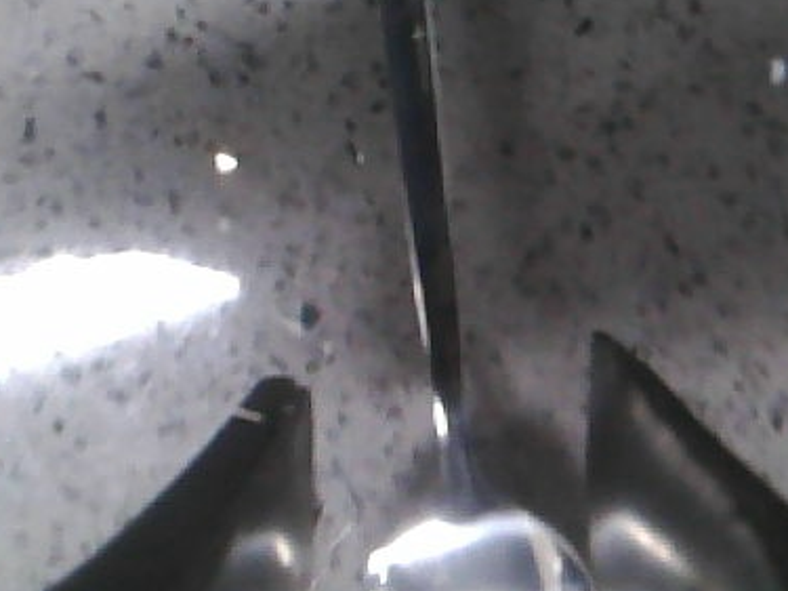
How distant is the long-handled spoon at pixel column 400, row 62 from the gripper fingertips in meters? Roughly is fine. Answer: My estimate: 0.05 m.
